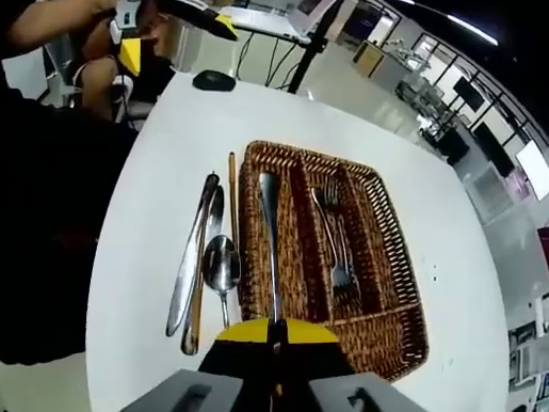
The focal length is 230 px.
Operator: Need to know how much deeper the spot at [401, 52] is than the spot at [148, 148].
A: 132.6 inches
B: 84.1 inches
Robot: A
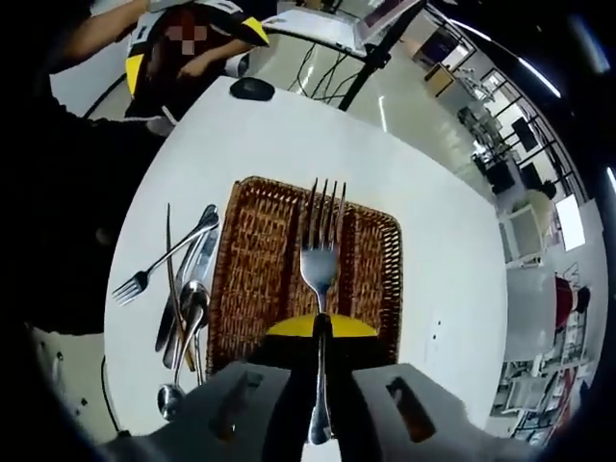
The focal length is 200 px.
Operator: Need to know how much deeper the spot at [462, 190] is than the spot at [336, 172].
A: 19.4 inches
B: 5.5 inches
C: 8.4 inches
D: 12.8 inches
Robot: C
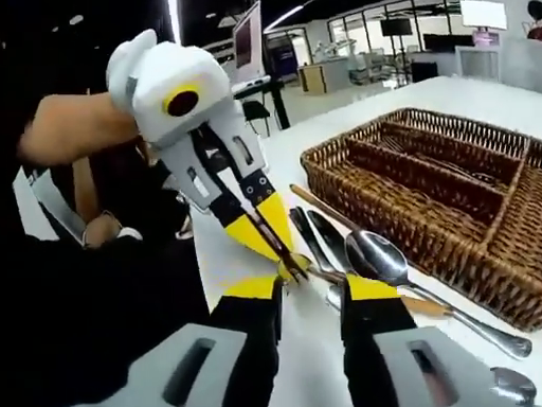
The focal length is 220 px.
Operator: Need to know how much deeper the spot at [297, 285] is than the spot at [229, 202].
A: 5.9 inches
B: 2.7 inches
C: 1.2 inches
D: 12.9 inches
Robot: C
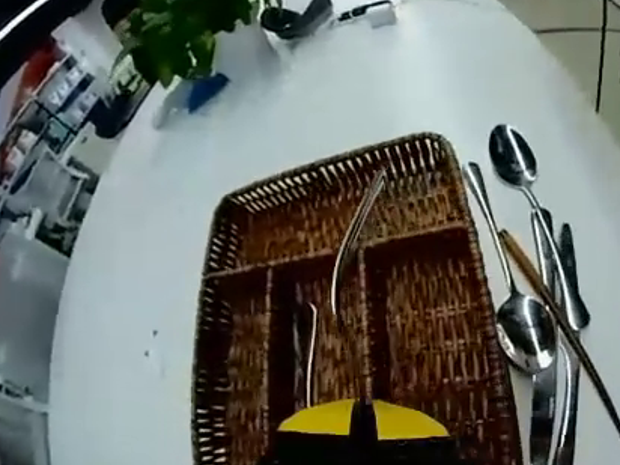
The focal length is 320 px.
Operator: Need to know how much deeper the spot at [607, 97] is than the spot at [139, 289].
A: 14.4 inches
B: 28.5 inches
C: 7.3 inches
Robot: A
